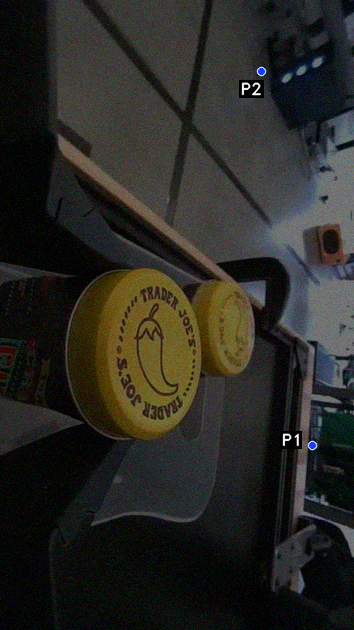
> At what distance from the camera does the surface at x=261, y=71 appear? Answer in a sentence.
The surface at x=261, y=71 has a depth from the camera of 2.50 meters.
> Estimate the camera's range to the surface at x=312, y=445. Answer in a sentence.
The photo places the surface at x=312, y=445 at a depth of 2.36 meters.
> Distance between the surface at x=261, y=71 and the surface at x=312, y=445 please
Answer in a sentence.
From the surface at x=261, y=71 to the surface at x=312, y=445 it is 2.93 meters.
